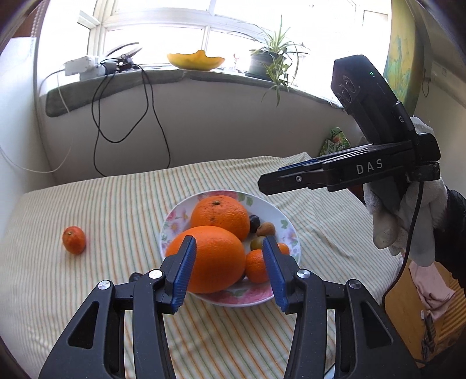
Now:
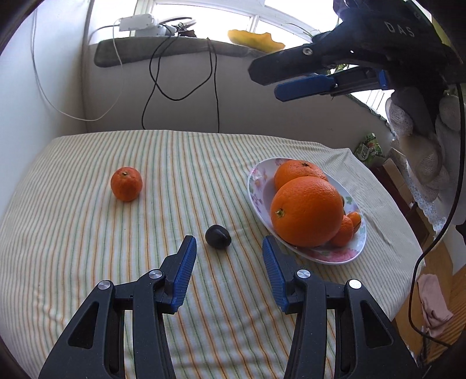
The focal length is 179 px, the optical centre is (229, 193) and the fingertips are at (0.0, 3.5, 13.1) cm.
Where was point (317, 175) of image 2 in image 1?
[226, 214]
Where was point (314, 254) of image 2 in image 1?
[225, 296]
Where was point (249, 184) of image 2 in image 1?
[163, 231]
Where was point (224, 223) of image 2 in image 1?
[148, 267]
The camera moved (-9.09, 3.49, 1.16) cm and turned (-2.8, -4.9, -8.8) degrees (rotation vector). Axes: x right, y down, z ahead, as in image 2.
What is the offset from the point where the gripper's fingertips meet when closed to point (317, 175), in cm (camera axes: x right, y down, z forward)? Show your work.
In image 1: (226, 214)
Lens distortion: too large to triangulate
Depth by eye ≈ 19.1 cm
Right of the camera ≈ 10.2 cm
Down from the camera ≈ -2.0 cm
Offset = (right, down, depth) − fingertips = (10.2, -2.0, 19.1) − (0.0, 3.5, 13.1) = (10.2, -5.5, 6.0) cm
Between the fingers? no
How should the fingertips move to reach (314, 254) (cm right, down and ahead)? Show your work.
In image 1: (225, 296)
Lens distortion: too large to triangulate
Depth by eye ≈ 15.3 cm
Right of the camera ≈ 8.3 cm
Down from the camera ≈ 6.0 cm
Offset = (right, down, depth) − fingertips = (8.3, 6.0, 15.3) − (0.0, 3.5, 13.1) = (8.3, 2.5, 2.2) cm
Between the fingers? no
